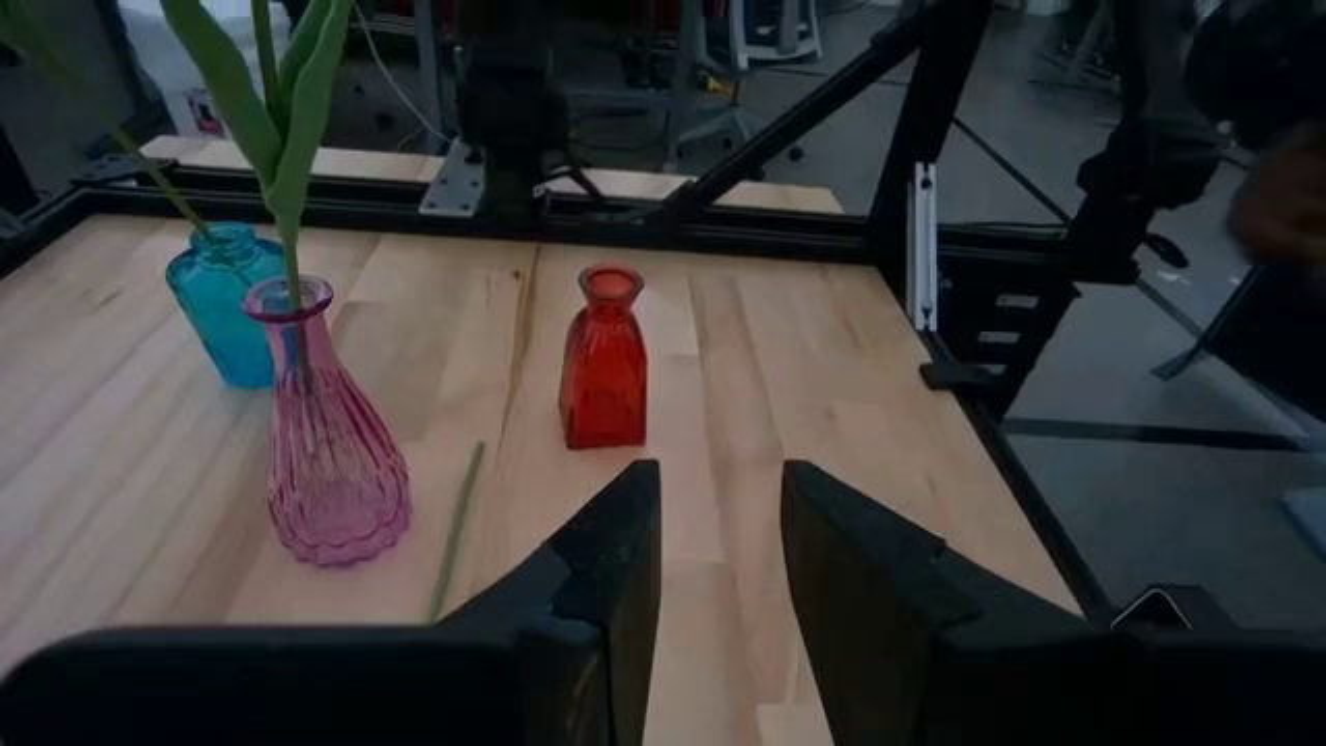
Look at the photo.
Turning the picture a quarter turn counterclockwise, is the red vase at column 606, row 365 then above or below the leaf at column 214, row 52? above
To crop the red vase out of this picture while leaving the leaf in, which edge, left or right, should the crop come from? right
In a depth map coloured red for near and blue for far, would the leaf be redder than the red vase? yes
